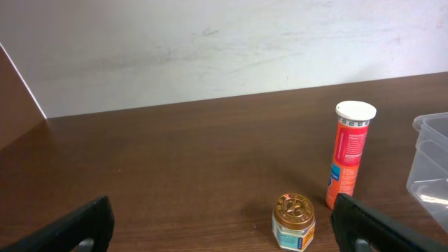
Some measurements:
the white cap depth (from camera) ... 0.219 m.
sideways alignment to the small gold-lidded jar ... Right: 0.067 m.
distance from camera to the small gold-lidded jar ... 0.222 m.
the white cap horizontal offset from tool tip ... Right: 0.125 m.
